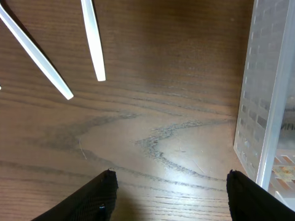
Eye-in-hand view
Along the tool axis, the spoon handles @ (x=93, y=37) sits beyond the tool tip by 13.0 cm.
Horizontally, the spoon handles @ (x=93, y=37) is offset from the gripper to the left.
